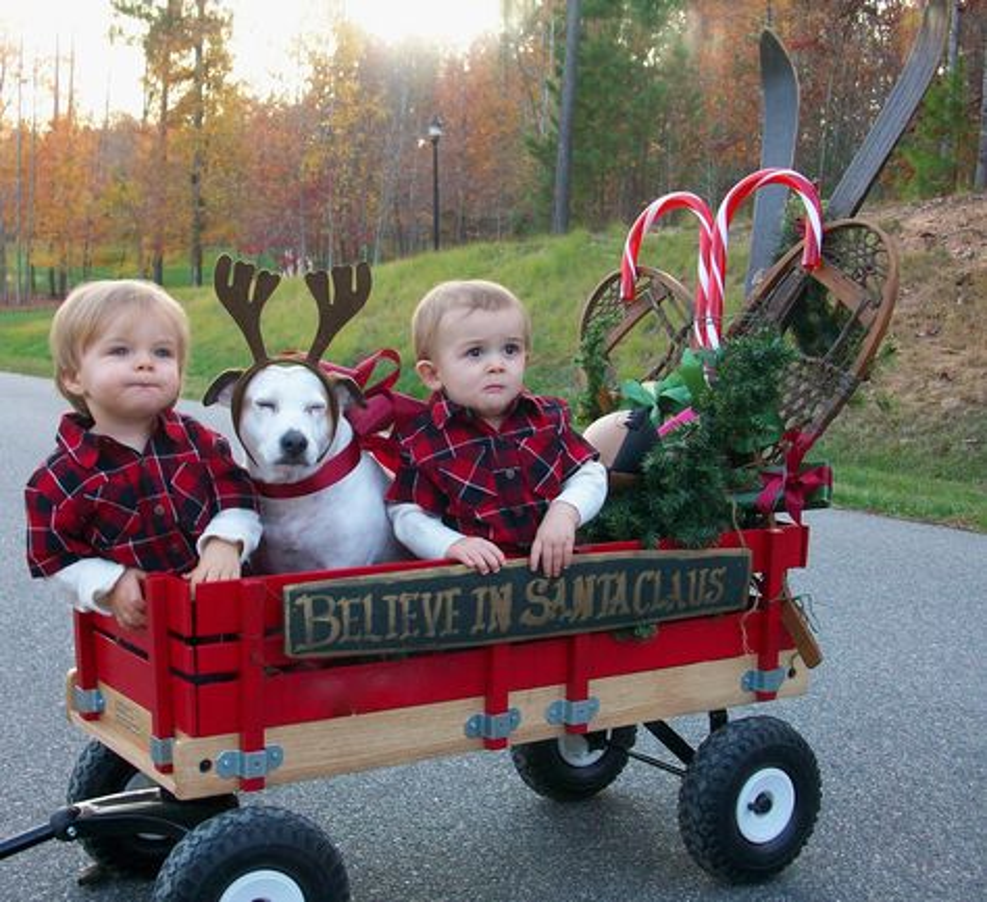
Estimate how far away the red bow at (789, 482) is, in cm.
344.3
